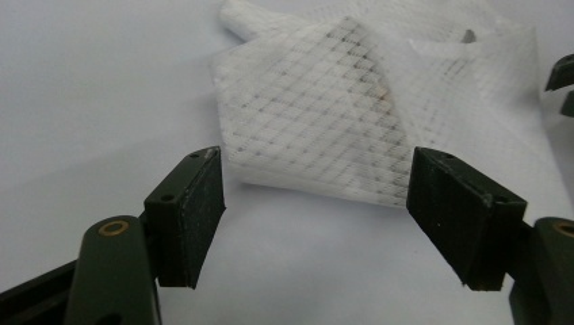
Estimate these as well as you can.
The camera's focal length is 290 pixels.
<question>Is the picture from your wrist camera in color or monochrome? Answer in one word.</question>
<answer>Color</answer>
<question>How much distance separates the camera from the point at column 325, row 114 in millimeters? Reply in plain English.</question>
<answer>The camera is separated from the point at column 325, row 114 by 146 mm.</answer>
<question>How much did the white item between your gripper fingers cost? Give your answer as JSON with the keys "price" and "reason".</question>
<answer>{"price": null, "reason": "The photo doesn't show what it cost, so I can't tell."}</answer>
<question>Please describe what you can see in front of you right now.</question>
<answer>I see a thin, white, crumpled piece of material with a crisscross pattern lying on a plain pale surface. The two dark fingers of my gripper reach in from the lower left and lower right, and part of another dark object shows at the right edge.</answer>
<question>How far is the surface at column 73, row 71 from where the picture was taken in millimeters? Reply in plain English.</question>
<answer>The picture puts the surface at column 73, row 71 at a depth of 135 mm.</answer>
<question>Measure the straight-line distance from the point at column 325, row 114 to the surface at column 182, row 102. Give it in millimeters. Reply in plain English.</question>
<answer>distance from the point at column 325, row 114 to the surface at column 182, row 102 is roughly 72 mm</answer>
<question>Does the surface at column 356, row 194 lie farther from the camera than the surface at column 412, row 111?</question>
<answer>no</answer>
